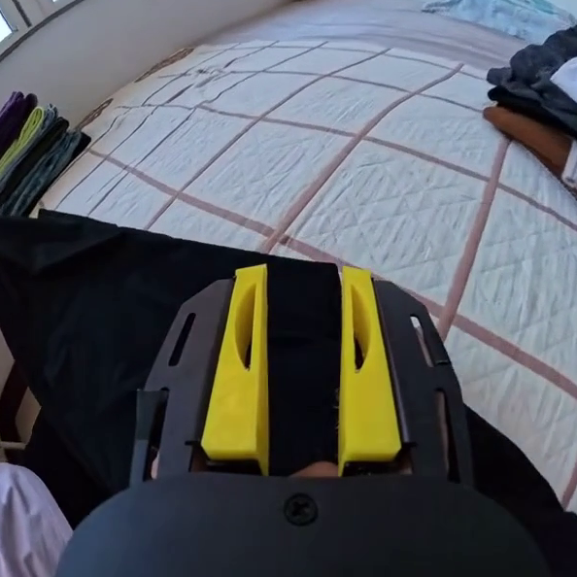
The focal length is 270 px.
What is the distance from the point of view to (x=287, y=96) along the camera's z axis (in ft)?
1.36

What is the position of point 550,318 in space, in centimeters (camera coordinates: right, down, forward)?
(23.0, 2.2, 16.9)

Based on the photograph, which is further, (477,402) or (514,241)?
(514,241)

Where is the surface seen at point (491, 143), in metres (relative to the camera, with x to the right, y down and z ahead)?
(0.268, -0.204, 0.276)

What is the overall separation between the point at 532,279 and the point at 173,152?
0.52 m

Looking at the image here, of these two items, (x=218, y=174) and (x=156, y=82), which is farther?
(x=156, y=82)

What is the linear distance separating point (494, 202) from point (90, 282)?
493mm

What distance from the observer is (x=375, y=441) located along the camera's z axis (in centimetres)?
5.8

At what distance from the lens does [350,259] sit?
238 millimetres

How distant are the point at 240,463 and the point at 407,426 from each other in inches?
1.72

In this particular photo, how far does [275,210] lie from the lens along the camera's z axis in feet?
0.94

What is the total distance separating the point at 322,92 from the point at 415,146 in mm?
213

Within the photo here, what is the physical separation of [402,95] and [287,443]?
50.1 centimetres

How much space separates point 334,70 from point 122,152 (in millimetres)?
457

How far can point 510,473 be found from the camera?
119 millimetres

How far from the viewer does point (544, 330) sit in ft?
0.55

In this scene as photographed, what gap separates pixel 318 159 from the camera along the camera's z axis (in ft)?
1.02

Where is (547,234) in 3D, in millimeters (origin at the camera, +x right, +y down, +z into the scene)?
(270, -63, 202)

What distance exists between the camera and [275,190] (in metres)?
0.30

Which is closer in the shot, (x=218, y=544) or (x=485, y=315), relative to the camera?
(x=218, y=544)

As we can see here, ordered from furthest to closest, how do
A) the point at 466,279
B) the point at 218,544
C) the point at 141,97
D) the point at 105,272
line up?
the point at 141,97 > the point at 105,272 > the point at 466,279 > the point at 218,544

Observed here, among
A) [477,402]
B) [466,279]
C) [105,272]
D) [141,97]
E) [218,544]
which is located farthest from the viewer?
[141,97]

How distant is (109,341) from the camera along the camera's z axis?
26.0 cm
